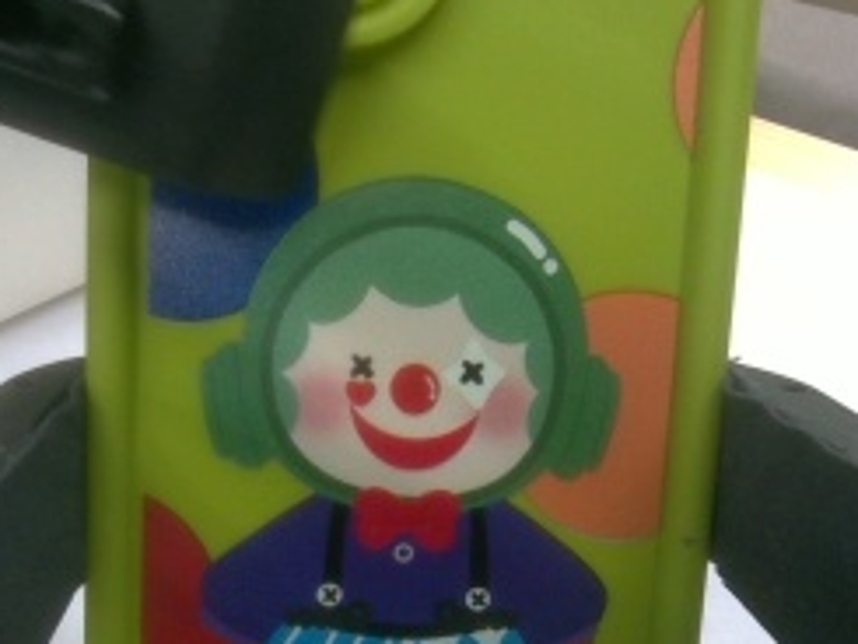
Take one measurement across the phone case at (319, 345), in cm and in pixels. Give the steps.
Actual size ≈ 6.7 cm
Edge pixels: (92, 344), (722, 348)
Size in pixels = √((722 − 92)² + (348 − 344)²) = 630 px
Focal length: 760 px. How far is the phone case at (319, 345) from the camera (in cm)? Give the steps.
Depth = focal length × actual size ÷ size in pixels = 760 × 6.7 ÷ 630 = 8.1 cm
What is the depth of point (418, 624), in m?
0.082
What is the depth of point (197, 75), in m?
0.068
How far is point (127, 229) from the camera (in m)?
0.081
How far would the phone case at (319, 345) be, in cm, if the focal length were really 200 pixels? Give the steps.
Depth = focal length × actual size ÷ size in pixels = 200 × 6.7 ÷ 630 = 2.1 cm
